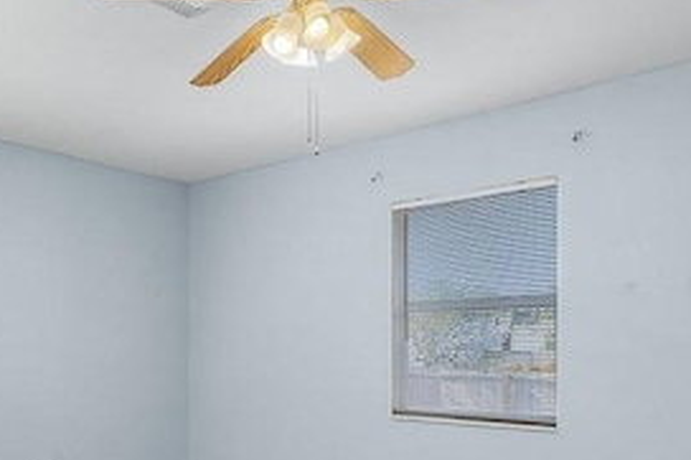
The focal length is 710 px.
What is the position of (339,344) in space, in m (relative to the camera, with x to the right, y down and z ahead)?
(-0.06, 0.77, 4.71)

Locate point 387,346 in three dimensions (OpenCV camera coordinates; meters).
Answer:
(0.24, 0.74, 4.50)

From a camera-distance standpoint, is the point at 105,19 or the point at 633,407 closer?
the point at 105,19

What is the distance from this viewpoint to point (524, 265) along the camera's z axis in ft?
13.9

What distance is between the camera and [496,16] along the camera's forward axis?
3.15 metres

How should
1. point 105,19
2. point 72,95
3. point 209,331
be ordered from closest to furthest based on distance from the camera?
point 105,19 < point 72,95 < point 209,331

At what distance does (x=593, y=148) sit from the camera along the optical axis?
4.06m

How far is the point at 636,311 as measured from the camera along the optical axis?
12.5 feet

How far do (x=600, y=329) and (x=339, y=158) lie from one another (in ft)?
6.35

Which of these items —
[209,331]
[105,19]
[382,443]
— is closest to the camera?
[105,19]

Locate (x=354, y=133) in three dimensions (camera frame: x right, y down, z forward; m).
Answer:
(0.01, -0.56, 4.65)

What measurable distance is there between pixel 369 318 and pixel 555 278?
1.10m

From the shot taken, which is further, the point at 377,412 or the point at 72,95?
the point at 377,412

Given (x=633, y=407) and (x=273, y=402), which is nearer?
(x=633, y=407)

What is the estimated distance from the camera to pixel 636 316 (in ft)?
12.5

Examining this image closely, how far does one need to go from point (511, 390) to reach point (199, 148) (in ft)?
7.97

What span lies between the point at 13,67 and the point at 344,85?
1608mm

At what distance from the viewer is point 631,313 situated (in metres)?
3.82

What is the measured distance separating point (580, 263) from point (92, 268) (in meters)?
3.03

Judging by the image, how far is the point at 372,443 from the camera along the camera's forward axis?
176 inches

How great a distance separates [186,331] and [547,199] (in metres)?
2.78

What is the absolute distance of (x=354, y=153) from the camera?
486 cm

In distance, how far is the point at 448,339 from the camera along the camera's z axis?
439 centimetres
